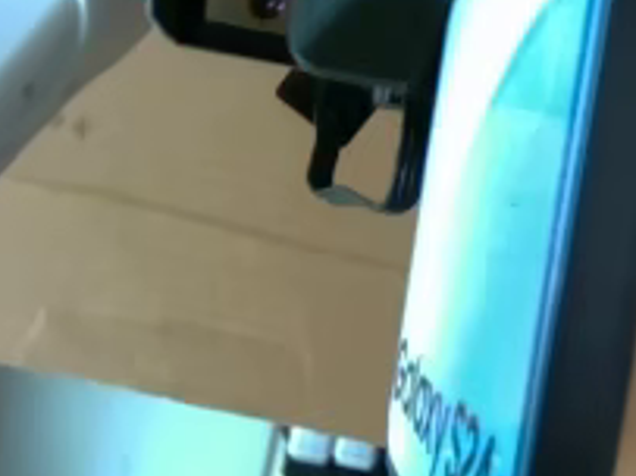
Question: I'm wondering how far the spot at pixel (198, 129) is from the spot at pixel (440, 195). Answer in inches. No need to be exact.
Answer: 27 inches

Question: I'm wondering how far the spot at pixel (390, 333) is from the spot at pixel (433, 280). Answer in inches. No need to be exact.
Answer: 28 inches

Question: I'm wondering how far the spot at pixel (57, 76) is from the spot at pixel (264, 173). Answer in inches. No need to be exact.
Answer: 22 inches

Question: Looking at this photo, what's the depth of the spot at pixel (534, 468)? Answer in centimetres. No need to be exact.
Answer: 7 centimetres

